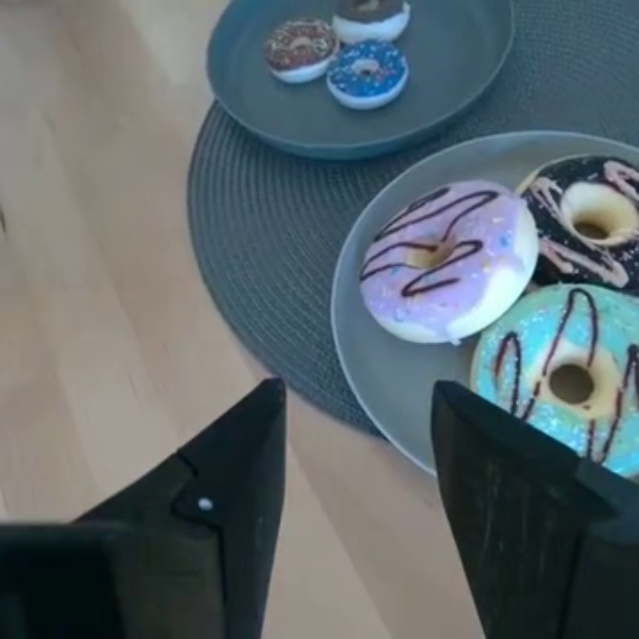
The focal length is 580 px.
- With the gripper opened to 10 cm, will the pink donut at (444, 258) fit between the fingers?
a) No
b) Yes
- b) Yes
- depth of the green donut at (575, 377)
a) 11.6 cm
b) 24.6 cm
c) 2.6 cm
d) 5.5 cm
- b) 24.6 cm
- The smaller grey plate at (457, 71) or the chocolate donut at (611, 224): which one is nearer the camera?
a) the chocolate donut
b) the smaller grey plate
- a) the chocolate donut
